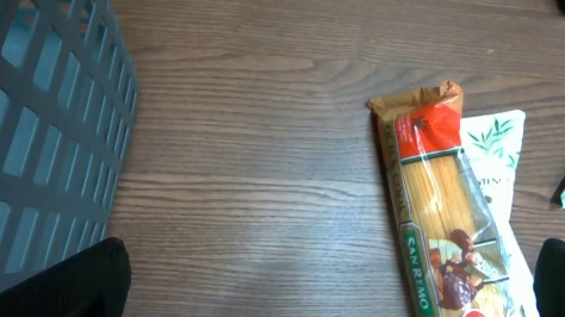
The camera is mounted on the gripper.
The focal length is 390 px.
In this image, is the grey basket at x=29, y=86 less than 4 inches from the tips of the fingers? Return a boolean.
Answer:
false
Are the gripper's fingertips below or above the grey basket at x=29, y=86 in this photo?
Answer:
below
